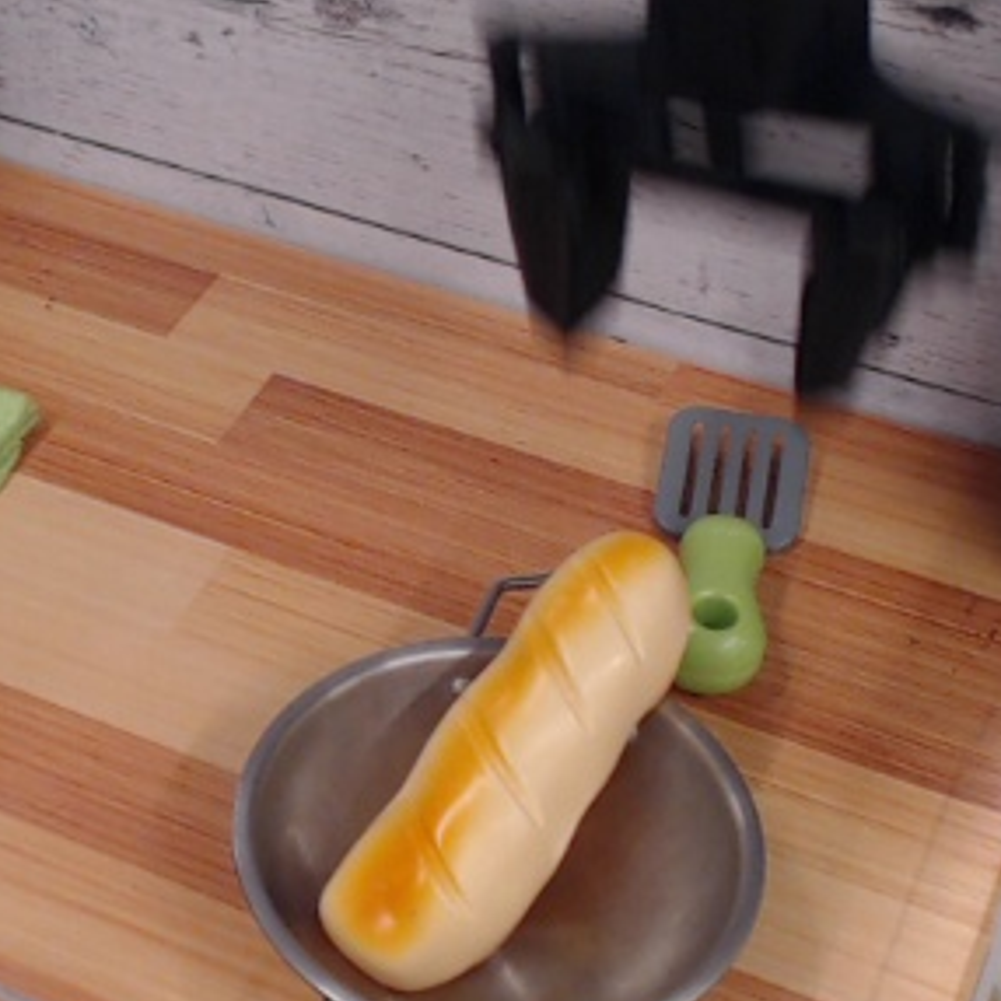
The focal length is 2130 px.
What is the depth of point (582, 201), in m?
0.428
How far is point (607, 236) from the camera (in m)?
0.449
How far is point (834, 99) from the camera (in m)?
0.391
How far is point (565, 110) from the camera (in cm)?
41.8
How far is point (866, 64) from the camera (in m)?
0.399
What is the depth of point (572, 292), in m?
0.441
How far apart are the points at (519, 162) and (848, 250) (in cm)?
6.8
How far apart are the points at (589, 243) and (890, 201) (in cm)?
6.9
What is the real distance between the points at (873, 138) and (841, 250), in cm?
2.2
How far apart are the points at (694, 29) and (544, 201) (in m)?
0.052
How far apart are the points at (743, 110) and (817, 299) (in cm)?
4.0
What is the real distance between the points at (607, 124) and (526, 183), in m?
0.020
